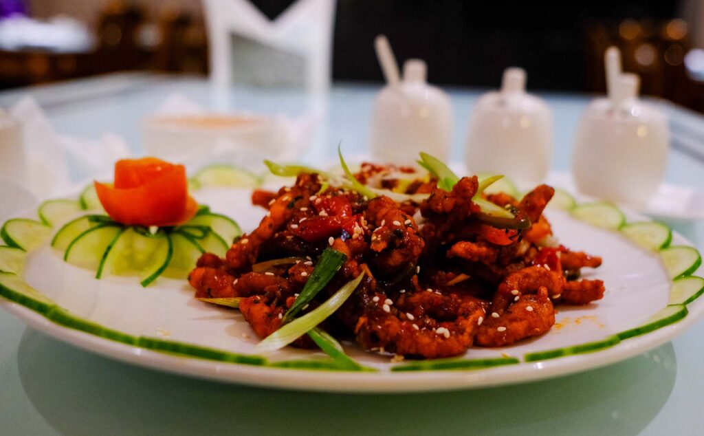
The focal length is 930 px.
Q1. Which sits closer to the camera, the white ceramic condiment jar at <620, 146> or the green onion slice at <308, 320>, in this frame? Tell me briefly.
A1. Going with the green onion slice.

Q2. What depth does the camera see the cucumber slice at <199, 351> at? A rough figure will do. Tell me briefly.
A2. 306mm or so.

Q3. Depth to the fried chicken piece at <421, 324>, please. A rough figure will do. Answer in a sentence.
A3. The depth is 342mm.

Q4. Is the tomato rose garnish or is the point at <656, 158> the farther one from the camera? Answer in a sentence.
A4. It's the point at <656, 158>.

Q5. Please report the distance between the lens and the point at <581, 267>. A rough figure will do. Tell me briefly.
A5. About 411mm from the camera.

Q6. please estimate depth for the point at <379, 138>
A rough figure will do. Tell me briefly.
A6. Approximately 673mm.

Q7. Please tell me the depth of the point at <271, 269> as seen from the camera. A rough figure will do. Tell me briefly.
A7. Roughly 378mm.

